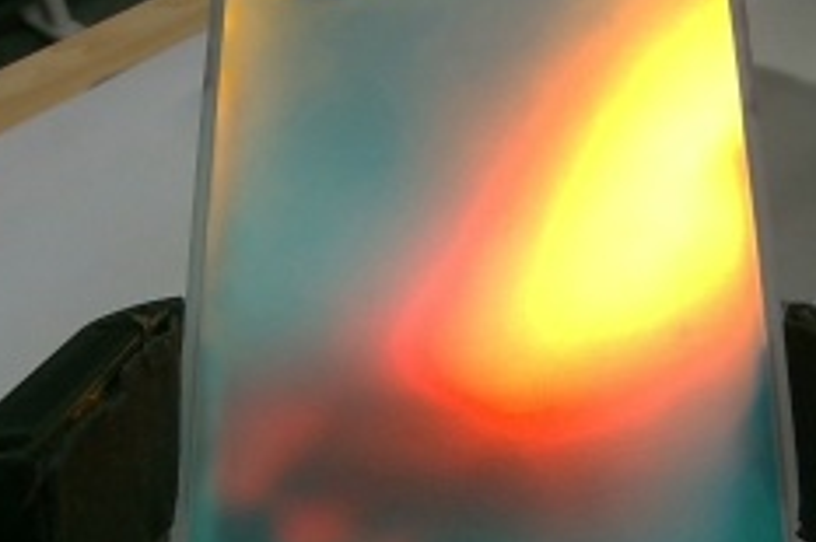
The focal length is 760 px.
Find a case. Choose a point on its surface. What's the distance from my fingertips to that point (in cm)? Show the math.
Where the fingertips would meet: pixel (477, 335), depth ≈ 11.2 cm
Case: pixel (481, 340), depth ≈ 8.4 cm
Forward = object depth − fingertip depth = 8.4 − 11.2 = -2.8 cm
Right of the fingertips ≈ -0.2 cm
Down from the fingertips ≈ 0.0 cm
Total distance = √(forward² + right² + down²) = √((-2.8)² + (-0.2)² + 0.0²) = 2.8 cm
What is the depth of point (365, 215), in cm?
8.5
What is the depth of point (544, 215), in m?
0.09
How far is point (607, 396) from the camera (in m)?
0.08
